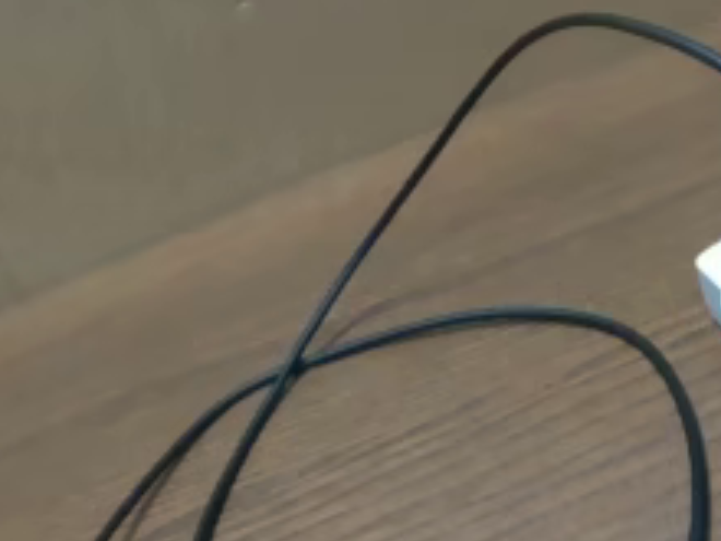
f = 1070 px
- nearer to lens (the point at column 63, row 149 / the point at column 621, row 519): The point at column 621, row 519.
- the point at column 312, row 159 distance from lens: 0.64 m.
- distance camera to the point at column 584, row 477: 0.36 m.
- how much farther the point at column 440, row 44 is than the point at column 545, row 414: 0.22 m.
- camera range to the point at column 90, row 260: 0.65 m.
